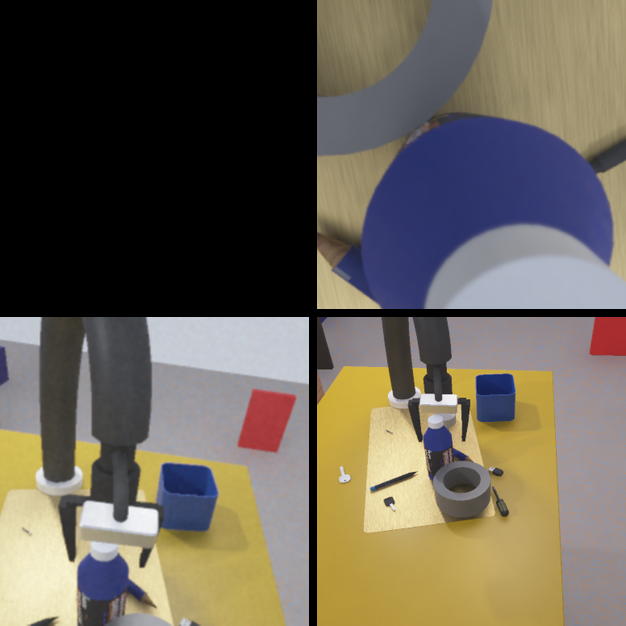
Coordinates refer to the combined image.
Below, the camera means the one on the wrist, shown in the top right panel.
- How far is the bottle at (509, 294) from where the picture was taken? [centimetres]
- 4.8 centimetres
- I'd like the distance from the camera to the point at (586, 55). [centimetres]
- 19.4 centimetres
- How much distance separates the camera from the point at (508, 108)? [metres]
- 0.192 metres
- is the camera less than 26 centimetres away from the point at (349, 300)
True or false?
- true
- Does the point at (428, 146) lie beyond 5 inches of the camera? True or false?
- false
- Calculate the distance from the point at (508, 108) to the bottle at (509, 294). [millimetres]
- 150 millimetres
